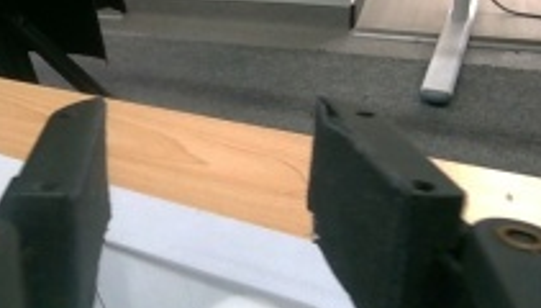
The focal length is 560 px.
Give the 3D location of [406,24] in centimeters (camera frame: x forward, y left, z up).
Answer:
(167.5, -38.0, 37.4)

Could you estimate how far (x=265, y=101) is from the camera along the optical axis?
4.852 feet

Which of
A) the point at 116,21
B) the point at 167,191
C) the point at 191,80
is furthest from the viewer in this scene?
the point at 116,21

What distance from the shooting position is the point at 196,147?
1.257 feet

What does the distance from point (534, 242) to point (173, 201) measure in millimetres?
289

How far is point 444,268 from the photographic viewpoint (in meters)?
0.08

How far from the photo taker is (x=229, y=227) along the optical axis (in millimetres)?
306

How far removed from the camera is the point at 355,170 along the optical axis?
8.8cm

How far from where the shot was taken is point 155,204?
0.32 metres

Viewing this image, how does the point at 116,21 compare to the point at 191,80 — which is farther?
the point at 116,21

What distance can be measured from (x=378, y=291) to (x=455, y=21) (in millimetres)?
1621

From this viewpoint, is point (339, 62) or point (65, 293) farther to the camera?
point (339, 62)

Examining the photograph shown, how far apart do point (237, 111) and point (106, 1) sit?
746 mm

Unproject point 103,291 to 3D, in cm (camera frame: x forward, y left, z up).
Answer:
(27.6, 8.4, -6.9)

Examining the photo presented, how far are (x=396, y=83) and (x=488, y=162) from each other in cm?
32.5

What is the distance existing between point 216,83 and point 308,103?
10.63 inches

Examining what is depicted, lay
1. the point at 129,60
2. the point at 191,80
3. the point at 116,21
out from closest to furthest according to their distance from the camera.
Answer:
the point at 191,80, the point at 129,60, the point at 116,21

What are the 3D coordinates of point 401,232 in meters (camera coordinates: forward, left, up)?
(0.077, -0.016, -0.010)

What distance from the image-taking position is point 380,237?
3.21 inches

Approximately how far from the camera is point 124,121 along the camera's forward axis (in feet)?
1.34

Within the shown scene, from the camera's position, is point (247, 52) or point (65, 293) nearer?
point (65, 293)

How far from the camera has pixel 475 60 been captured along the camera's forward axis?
155.0 centimetres

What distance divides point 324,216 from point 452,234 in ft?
0.09
